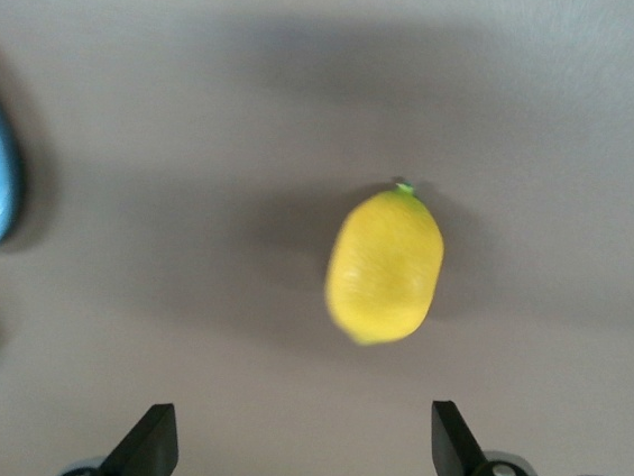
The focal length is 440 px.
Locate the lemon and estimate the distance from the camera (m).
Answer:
[384, 267], 0.235 m

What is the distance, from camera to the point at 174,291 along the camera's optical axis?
1.172ft

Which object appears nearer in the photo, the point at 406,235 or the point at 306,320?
the point at 406,235

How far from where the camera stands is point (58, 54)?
0.302m

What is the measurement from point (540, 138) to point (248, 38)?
0.176 metres

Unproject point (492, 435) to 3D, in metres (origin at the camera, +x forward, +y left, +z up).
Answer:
(0.322, -0.134, -0.151)

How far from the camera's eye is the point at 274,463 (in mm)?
409

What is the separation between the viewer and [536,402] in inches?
11.78

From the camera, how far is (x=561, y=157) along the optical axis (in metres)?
0.234

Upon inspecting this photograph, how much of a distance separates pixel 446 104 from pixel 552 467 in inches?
11.12

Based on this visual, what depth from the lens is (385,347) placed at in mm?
319

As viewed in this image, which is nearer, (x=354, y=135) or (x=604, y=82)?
(x=604, y=82)

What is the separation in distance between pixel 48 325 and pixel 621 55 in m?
0.493

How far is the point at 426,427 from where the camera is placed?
33.8cm

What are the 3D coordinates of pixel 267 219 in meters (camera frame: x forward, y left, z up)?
(0.305, 0.034, 0.013)

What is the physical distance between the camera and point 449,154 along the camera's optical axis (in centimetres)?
25.2

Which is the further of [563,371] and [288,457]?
[288,457]

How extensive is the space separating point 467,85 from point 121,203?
0.849ft
